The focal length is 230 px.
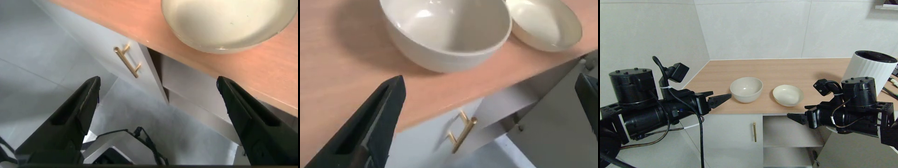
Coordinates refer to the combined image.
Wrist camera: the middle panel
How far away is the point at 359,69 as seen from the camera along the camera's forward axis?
0.268 m

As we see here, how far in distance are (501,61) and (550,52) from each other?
0.339ft

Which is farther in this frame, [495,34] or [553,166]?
[553,166]

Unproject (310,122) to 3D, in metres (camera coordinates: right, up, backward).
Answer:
(-0.124, -0.035, -0.221)

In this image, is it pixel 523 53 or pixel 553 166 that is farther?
pixel 553 166

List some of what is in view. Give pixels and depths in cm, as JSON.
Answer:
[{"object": "deep bowl", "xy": [444, 15], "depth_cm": 34.1}]

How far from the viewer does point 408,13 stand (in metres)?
0.326

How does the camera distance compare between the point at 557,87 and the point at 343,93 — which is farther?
the point at 557,87

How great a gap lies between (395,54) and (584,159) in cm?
74.4

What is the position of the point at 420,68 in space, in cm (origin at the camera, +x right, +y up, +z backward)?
(-3.4, 1.9, -28.7)

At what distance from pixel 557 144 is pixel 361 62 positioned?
0.775 m

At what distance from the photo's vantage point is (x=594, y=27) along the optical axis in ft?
1.513

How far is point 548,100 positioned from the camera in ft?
2.563

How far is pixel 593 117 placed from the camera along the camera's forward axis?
0.366ft

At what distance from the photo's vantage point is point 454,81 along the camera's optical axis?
0.286 meters

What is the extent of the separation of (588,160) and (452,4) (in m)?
0.704

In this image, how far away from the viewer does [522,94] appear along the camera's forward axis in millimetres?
795

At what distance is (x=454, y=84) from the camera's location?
0.929 ft
